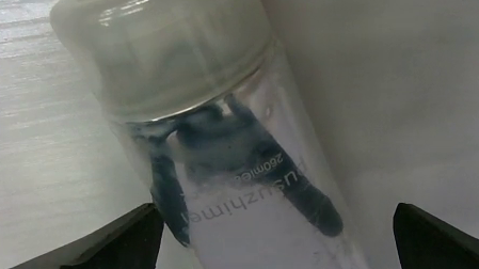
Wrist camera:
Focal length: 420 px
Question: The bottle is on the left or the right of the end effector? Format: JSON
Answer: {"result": "left"}

